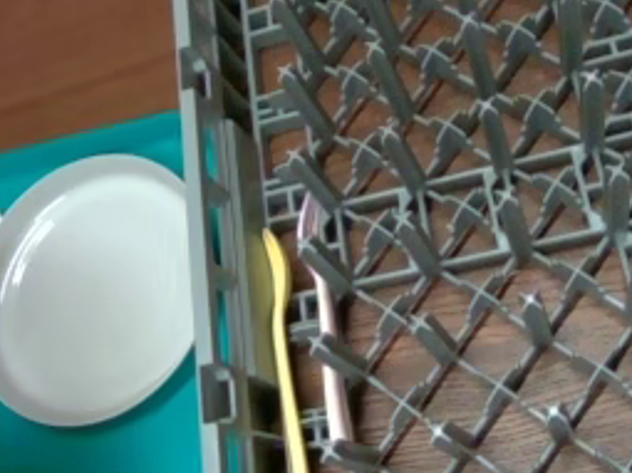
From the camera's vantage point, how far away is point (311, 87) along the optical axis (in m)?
0.539

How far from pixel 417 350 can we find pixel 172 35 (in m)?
0.315

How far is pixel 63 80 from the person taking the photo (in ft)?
2.091

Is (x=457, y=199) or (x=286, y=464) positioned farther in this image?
(x=457, y=199)

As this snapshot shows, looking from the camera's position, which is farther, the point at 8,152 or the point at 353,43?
the point at 8,152

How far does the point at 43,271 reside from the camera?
0.573m

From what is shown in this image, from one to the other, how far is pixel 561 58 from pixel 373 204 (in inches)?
5.64

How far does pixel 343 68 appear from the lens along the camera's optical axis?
0.537 meters

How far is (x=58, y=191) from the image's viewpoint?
58.8 centimetres

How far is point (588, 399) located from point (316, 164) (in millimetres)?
203

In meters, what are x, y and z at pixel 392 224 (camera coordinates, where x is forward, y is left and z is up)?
(0.487, -0.047, 0.007)

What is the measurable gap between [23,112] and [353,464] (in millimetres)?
404

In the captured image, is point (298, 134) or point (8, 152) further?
point (8, 152)

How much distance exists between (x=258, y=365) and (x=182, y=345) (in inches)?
3.53

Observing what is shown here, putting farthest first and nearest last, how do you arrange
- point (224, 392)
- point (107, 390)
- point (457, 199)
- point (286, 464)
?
point (107, 390), point (457, 199), point (286, 464), point (224, 392)

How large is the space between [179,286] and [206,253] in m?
0.114

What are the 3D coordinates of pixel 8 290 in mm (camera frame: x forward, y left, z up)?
(575, 217, -39)

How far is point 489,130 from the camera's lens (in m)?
0.440

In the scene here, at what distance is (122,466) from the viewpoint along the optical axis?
50.4 cm

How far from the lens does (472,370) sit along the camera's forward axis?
0.442 m

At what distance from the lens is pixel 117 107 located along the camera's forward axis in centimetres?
60.9

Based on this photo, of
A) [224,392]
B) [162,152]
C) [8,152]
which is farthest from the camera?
[8,152]

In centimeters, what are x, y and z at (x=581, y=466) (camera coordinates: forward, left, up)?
(41.2, -13.9, -12.0)
